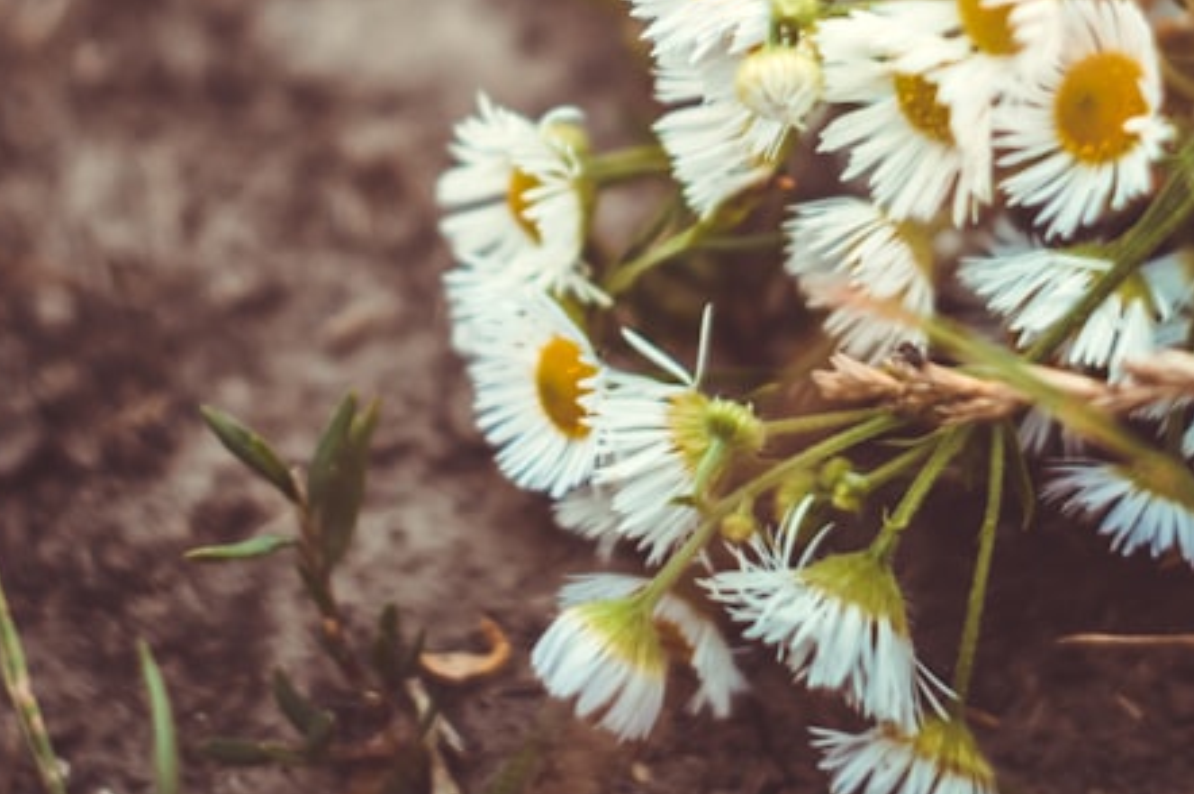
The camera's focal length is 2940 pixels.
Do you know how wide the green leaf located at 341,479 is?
Roughly 0.004 m
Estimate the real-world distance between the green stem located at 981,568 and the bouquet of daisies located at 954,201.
Roughly 0.027 m
